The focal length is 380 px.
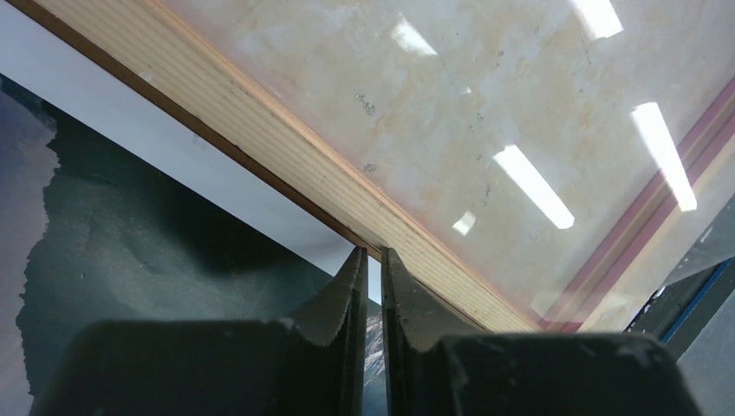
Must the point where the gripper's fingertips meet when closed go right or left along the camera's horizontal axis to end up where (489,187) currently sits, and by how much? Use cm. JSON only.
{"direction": "right", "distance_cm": 5.9}

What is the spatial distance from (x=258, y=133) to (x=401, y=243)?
71 millimetres

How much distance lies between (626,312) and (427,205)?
0.241 meters

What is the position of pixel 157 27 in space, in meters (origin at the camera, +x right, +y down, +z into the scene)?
(-0.058, -0.048, 0.099)

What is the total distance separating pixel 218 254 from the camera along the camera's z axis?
13.4 centimetres

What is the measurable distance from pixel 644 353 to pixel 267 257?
127 mm

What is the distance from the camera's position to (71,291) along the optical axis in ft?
0.382

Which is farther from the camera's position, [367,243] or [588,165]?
[588,165]

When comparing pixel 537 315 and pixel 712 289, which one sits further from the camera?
pixel 712 289

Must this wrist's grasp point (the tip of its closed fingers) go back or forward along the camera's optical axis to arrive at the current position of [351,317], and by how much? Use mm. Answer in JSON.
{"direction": "back", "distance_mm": 56}

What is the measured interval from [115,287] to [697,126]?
0.346 m

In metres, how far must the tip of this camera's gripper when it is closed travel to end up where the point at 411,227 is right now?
0.019

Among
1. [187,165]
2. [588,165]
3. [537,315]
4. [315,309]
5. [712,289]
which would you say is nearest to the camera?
[315,309]

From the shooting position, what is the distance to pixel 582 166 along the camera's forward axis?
0.217 m

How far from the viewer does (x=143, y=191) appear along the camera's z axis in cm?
11.6

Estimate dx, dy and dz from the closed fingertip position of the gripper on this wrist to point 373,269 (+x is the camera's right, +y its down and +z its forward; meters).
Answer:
(0.000, 0.006, 0.006)

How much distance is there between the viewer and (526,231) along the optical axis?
0.215 meters

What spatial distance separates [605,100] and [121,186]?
0.232 m

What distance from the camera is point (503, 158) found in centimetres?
18.8

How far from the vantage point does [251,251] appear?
138 millimetres

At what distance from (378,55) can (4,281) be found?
13.9 centimetres

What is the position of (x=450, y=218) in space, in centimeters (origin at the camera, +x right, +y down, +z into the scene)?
(3.8, 0.5, 18.5)

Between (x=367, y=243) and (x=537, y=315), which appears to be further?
(x=537, y=315)

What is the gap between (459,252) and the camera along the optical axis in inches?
7.75

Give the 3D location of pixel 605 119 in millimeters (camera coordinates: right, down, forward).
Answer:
(132, -51, 212)

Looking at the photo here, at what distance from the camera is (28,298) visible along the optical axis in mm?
113

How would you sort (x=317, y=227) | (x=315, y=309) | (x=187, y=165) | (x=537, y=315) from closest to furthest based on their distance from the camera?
(x=315, y=309) → (x=187, y=165) → (x=317, y=227) → (x=537, y=315)
